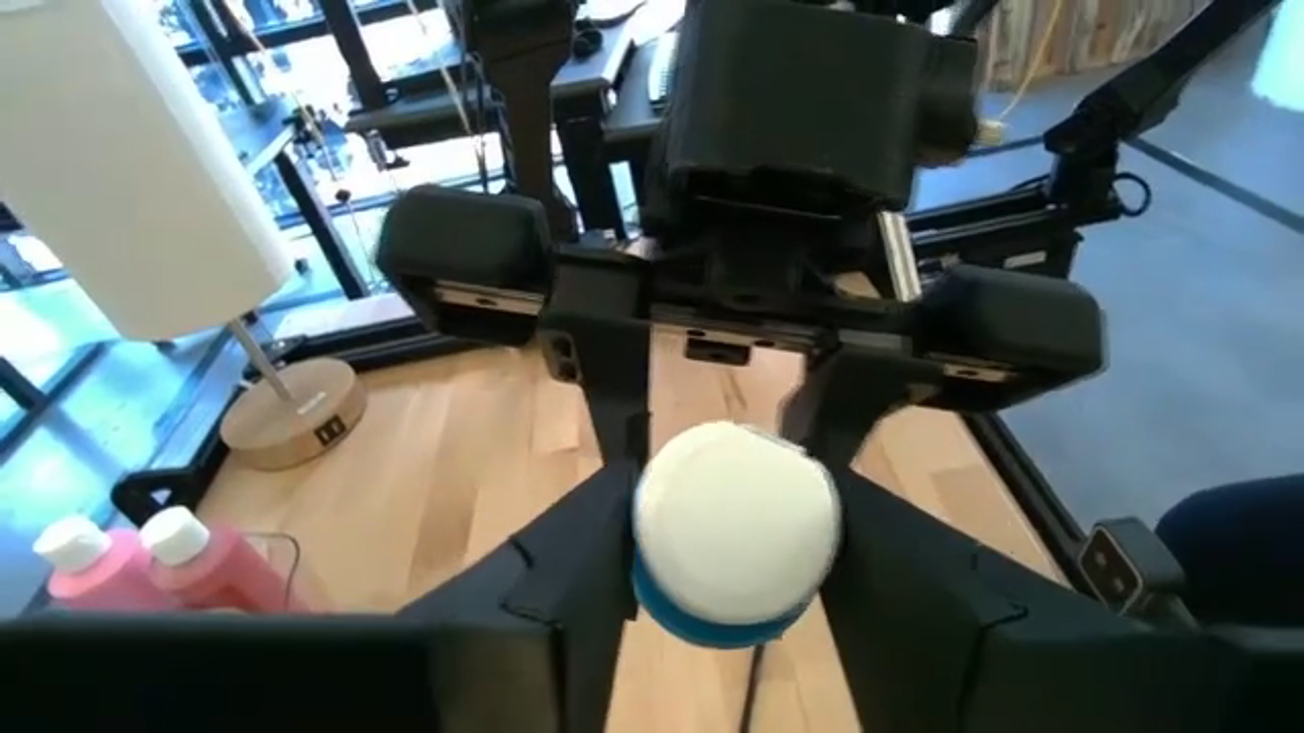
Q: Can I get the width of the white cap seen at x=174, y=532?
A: Approximately 3.3 centimeters.
